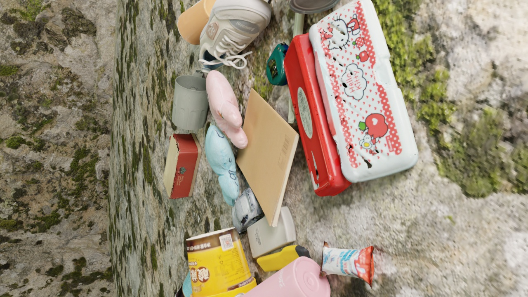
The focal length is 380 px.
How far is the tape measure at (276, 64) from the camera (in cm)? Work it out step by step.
Edges: (278, 44), (276, 85)
Actual size across the view ≈ 6.3 cm
Size in the image = √((278 − 276)² + (85 − 44)²) = 41 px
Depth = focal length × actual size / size in the image = 380 × 6.3 / 41 = 58.4 cm
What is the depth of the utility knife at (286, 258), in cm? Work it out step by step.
Edges: (260, 266), (307, 249)
Actual size across the view ≈ 7.8 cm
Size in the image = √((307 − 260)² + (266 − 249)²) = 50 px
Depth = focal length × actual size / size in the image = 380 × 7.8 / 50 = 59.3 cm
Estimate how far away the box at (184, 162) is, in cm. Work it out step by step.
Edges: (188, 133), (176, 198)
Actual size across the view ≈ 17.2 cm
Size in the image = √((188 − 176)² + (198 − 133)²) = 66 px
Depth = focal length × actual size / size in the image = 380 × 17.2 / 66 = 99.0 cm
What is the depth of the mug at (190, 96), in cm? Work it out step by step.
Edges: (197, 70), (191, 130)
Actual size across the view ≈ 14.2 cm
Size in the image = √((197 − 191)² + (130 − 70)²) = 60 px
Depth = focal length × actual size / size in the image = 380 × 14.2 / 60 = 89.9 cm
